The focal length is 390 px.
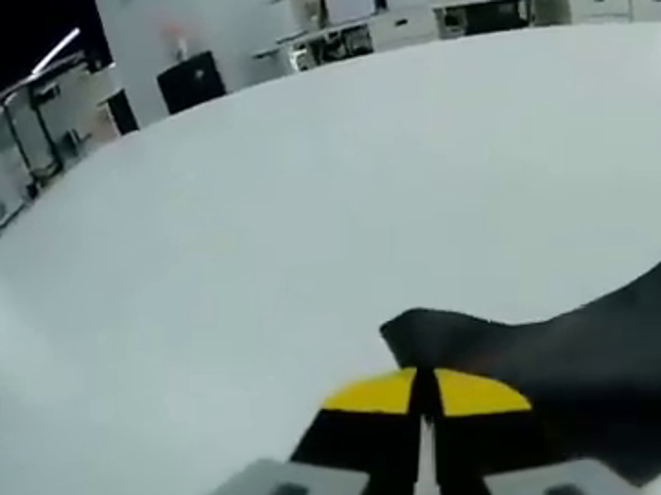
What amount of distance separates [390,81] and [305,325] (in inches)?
20.27

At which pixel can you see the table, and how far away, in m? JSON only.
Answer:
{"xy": [366, 200], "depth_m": 0.326}

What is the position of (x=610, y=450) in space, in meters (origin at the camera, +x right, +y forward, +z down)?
(0.100, 0.105, 0.083)

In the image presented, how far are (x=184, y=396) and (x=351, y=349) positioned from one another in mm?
113

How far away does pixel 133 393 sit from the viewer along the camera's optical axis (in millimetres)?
236

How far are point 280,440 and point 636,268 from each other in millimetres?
213

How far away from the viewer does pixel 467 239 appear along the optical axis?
24.2 centimetres

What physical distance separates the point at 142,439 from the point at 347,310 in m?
0.160

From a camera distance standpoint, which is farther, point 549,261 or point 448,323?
point 549,261

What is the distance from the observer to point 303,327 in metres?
0.234

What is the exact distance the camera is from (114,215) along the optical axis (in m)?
0.561

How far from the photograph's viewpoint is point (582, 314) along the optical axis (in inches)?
6.29

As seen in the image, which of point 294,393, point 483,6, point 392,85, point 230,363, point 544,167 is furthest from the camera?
point 483,6

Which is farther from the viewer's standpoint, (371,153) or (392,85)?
(392,85)

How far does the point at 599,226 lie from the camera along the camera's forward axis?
0.662 feet

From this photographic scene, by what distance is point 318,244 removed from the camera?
0.299 meters

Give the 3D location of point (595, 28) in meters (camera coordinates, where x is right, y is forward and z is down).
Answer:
(0.560, 0.600, -0.483)

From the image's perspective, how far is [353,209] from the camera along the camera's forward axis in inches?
12.62
